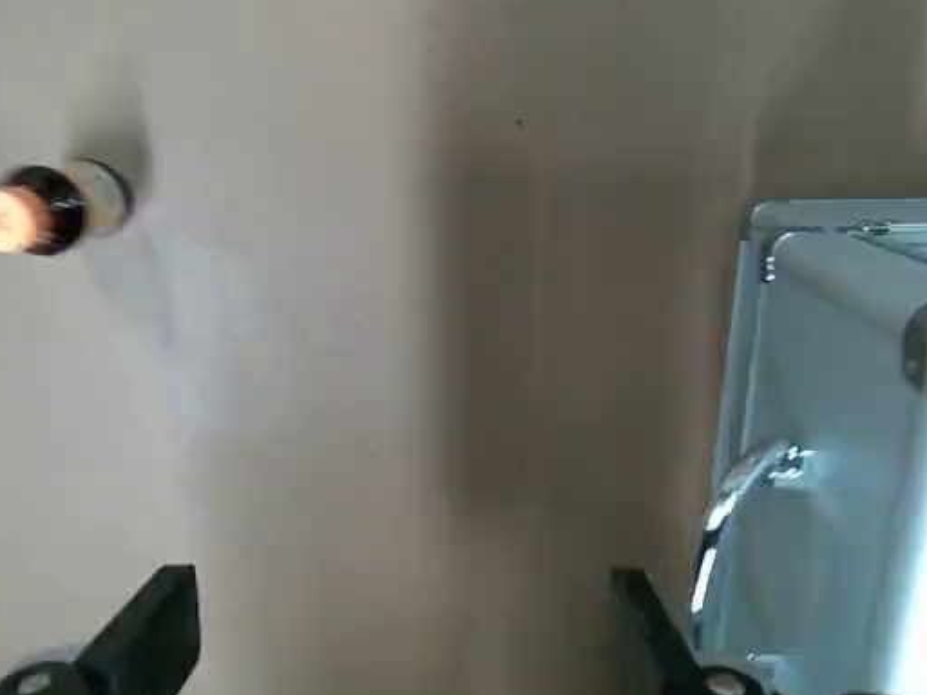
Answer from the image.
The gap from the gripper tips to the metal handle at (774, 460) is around 6.7 inches.
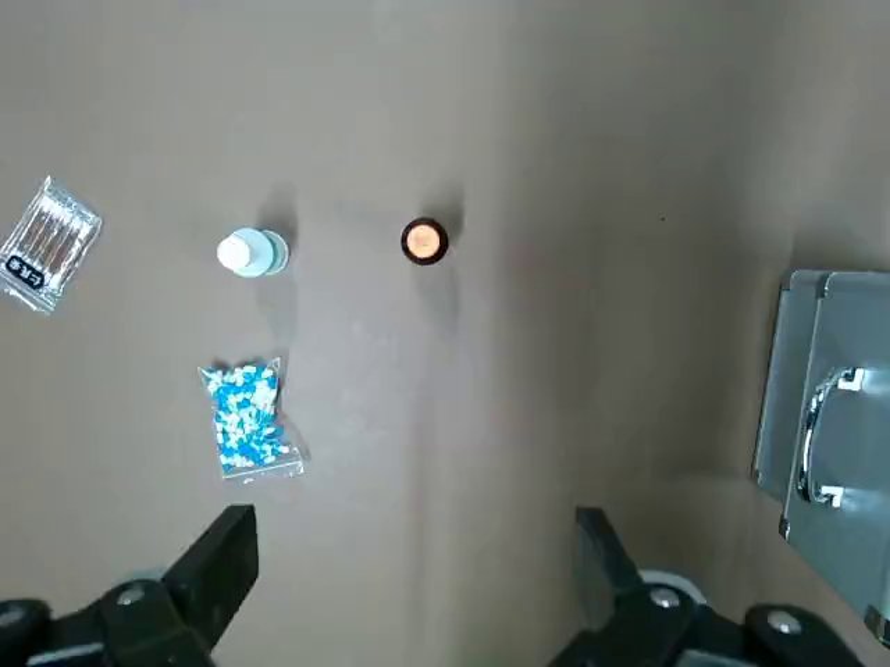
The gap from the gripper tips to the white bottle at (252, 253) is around 15.4 inches.
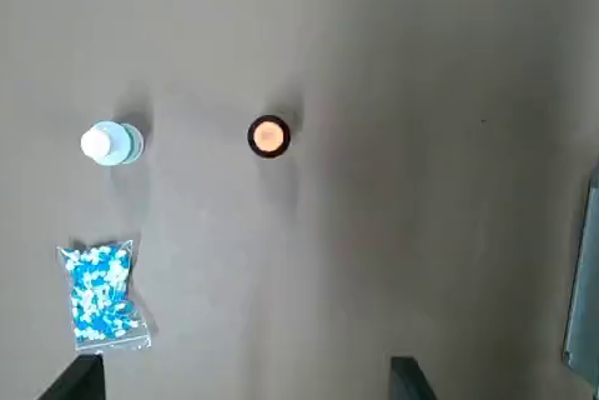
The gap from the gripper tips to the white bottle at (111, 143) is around 14.7 inches.
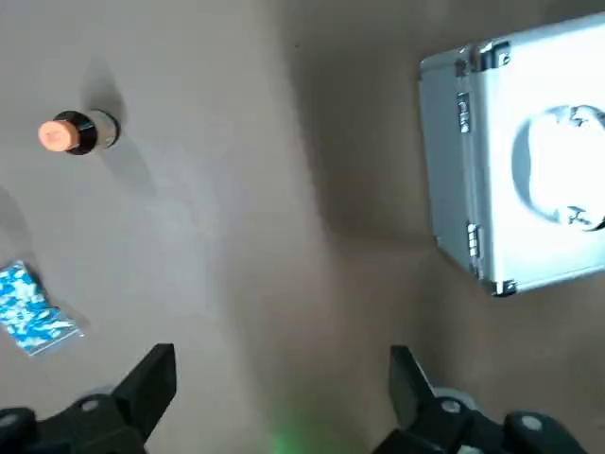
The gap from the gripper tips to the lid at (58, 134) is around 12.9 inches.
